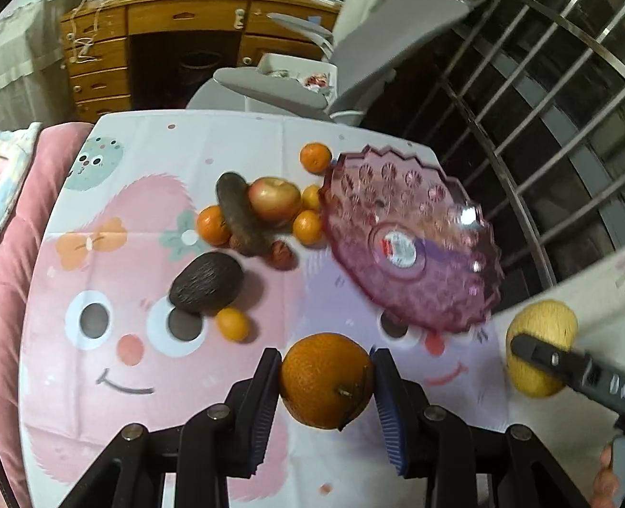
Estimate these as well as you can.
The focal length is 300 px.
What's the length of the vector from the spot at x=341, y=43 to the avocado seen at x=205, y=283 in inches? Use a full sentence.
The segment joining the spot at x=341, y=43 and the avocado seen at x=205, y=283 has a length of 36.7 in.
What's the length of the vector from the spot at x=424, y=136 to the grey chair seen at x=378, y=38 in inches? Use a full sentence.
The segment joining the spot at x=424, y=136 and the grey chair seen at x=378, y=38 has a length of 14.0 in.
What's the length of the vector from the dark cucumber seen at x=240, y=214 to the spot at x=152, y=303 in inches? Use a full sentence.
The segment joining the dark cucumber seen at x=240, y=214 and the spot at x=152, y=303 has a length of 5.4 in.
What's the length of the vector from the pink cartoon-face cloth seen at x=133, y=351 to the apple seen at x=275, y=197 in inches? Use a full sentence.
The segment joining the pink cartoon-face cloth seen at x=133, y=351 and the apple seen at x=275, y=197 has a length of 9.1 in.
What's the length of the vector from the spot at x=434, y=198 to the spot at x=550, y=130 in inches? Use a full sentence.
The segment joining the spot at x=434, y=198 and the spot at x=550, y=130 has a length of 13.0 in.
